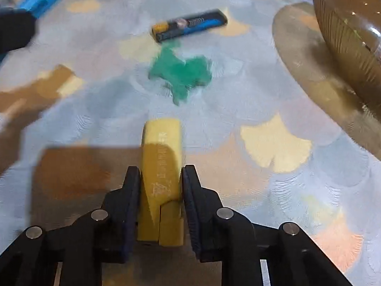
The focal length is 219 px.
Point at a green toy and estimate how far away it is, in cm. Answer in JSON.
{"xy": [180, 73], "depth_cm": 17.3}
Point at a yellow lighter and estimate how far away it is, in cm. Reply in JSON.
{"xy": [162, 177], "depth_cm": 11.3}
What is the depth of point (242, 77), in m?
0.180
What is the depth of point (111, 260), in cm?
6.5
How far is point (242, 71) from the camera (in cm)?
18.4
